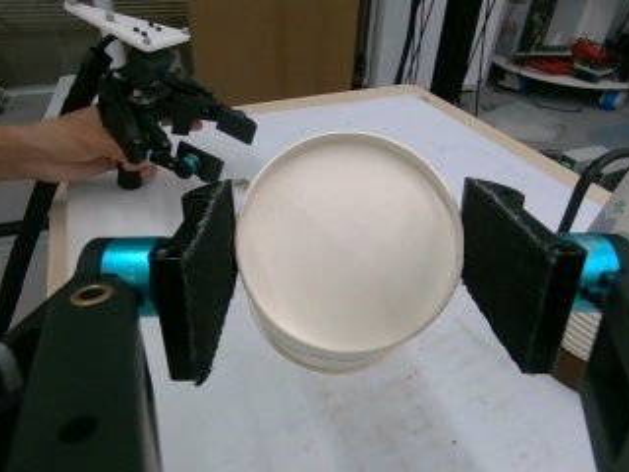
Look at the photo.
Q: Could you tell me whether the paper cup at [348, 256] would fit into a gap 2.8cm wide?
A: nope
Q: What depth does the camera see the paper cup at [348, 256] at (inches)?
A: 4.1
